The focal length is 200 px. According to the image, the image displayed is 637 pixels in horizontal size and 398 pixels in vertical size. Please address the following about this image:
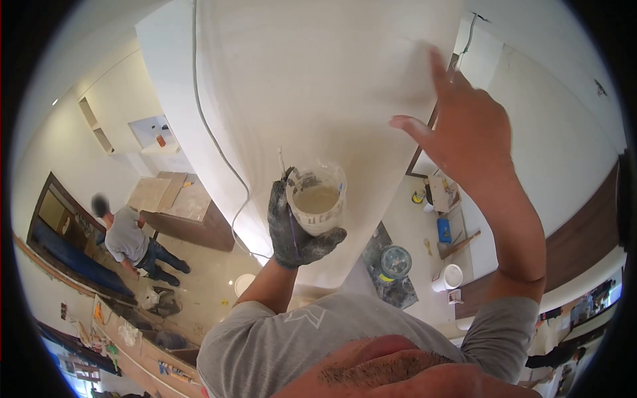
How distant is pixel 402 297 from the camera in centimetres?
166.7

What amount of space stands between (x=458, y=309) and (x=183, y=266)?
336.3cm

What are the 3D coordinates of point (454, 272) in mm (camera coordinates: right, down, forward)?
(1455, 788, 1795)

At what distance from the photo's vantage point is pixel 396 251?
1.664 m

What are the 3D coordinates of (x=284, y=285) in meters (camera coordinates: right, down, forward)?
(-0.076, 0.169, 0.377)

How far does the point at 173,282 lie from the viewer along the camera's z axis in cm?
198.0

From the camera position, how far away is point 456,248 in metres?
2.066

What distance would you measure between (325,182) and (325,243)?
3.77 inches

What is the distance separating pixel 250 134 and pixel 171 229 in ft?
7.827

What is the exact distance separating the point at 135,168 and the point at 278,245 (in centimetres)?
281.2

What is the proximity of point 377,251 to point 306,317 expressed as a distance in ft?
5.759

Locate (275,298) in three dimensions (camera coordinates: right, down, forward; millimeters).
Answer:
(-99, 201, 378)

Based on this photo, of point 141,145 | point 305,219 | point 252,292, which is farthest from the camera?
point 141,145

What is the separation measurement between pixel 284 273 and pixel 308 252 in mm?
97

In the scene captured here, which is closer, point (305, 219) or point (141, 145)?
point (305, 219)

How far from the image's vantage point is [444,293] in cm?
185.7

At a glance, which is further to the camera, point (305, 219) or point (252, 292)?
point (252, 292)

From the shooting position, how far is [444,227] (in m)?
2.380

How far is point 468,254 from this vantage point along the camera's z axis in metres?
1.801

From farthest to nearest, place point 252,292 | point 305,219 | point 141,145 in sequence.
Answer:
1. point 141,145
2. point 252,292
3. point 305,219

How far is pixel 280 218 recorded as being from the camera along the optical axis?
0.902 ft

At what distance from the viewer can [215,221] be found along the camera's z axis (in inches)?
69.61
